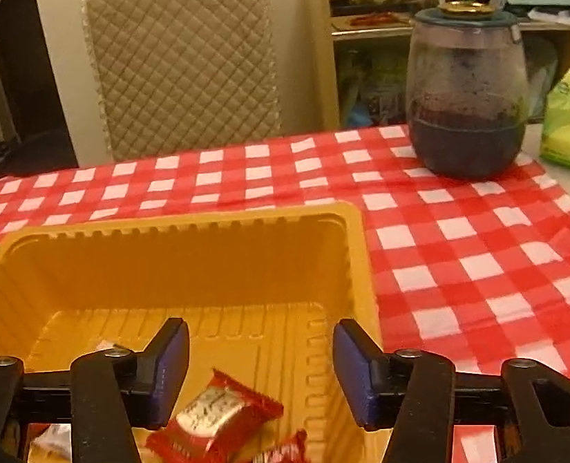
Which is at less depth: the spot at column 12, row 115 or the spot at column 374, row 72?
The spot at column 374, row 72.

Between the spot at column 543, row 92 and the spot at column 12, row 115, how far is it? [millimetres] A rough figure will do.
3057 mm.

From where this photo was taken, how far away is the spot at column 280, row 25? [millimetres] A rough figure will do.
1275 mm.

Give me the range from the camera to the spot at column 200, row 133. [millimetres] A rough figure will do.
1183 mm.

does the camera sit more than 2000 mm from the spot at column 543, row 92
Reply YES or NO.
NO.

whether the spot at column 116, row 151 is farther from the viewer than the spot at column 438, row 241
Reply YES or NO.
YES.

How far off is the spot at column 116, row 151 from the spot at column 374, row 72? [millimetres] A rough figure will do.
702 mm.

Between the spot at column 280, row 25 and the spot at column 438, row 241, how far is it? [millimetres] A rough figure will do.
1028 mm.

